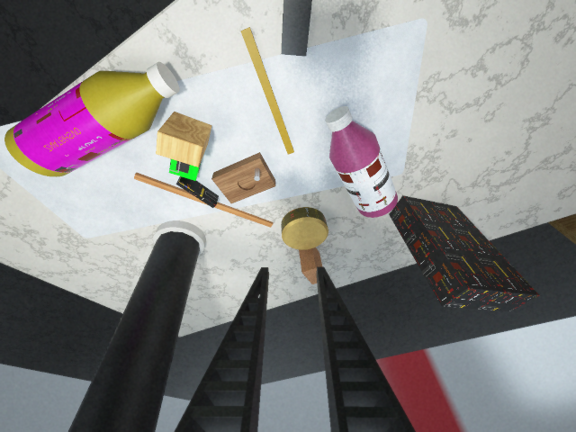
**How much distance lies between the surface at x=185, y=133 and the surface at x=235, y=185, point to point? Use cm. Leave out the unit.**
10.6

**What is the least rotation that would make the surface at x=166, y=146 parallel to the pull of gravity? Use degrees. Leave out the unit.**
90

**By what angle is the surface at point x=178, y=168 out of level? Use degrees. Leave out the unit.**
0

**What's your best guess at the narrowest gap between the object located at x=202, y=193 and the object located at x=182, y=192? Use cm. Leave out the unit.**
0.5

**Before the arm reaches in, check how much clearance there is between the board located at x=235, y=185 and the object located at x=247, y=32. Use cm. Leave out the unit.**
3.6

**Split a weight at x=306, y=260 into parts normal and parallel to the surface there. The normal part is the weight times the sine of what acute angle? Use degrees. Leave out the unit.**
0

